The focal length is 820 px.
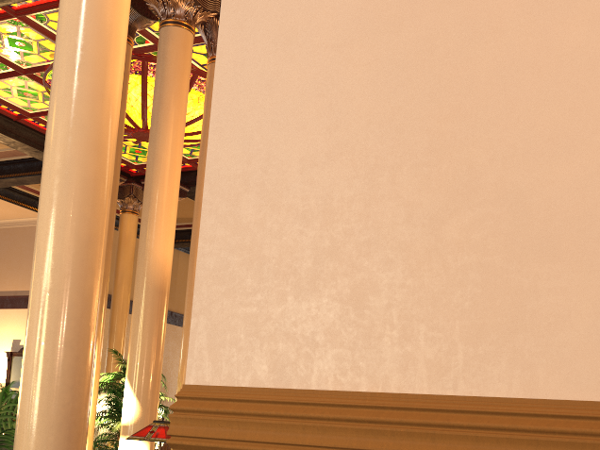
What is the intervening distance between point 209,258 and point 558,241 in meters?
0.85

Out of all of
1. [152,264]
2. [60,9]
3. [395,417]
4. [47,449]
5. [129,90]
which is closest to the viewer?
[395,417]

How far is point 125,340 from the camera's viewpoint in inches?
634

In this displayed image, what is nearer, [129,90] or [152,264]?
[152,264]

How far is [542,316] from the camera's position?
160 centimetres

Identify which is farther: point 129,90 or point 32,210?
point 32,210

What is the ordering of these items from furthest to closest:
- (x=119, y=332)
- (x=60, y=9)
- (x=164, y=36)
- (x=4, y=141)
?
(x=119, y=332)
(x=4, y=141)
(x=164, y=36)
(x=60, y=9)

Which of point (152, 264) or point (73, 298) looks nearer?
point (73, 298)

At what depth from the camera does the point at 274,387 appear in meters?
1.87

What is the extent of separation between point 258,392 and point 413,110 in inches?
28.0

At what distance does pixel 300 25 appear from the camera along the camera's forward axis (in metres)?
2.09

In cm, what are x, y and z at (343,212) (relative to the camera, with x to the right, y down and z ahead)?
(10, -3, 190)

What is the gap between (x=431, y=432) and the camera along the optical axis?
5.32 ft

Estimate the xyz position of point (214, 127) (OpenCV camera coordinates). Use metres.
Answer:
(-0.21, -0.23, 2.15)

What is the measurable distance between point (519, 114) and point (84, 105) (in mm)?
3147

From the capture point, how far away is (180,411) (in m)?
1.95

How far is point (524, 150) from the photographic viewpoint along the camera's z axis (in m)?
1.72

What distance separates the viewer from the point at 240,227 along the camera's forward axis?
6.66ft

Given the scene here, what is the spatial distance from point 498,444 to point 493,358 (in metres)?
0.18

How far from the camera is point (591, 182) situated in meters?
1.63

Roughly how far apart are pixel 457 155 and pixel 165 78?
7.51 metres

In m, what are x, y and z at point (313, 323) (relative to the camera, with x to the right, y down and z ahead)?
(0.03, 0.22, 1.86)

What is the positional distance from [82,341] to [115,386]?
504cm
